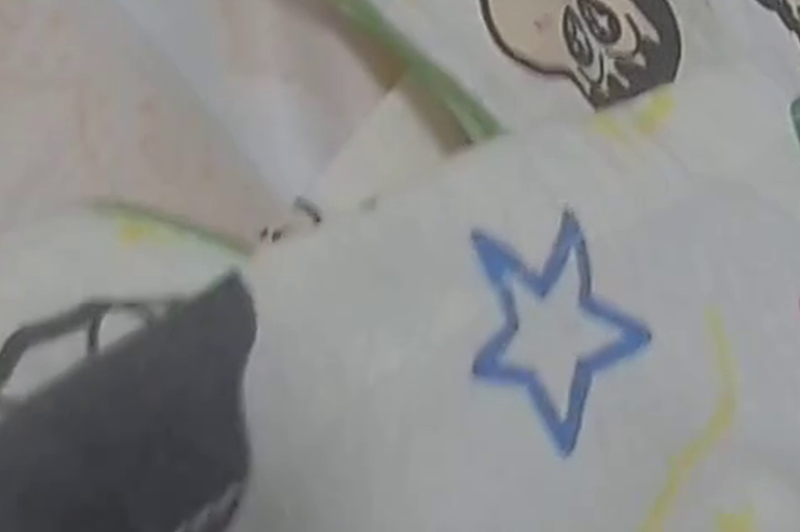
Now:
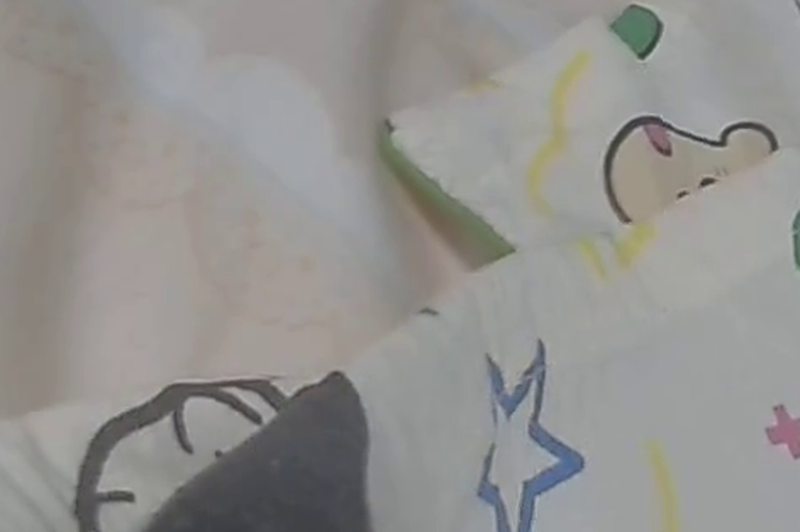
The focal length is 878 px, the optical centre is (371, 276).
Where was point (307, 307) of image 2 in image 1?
[50, 49]
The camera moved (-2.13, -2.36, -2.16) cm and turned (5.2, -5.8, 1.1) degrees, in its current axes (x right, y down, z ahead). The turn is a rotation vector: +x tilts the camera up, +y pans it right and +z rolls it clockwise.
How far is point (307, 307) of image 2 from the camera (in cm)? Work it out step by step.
Same point in image 1: (50, 49)
Lens distortion: too large to triangulate
Depth ≈ 13.7 cm
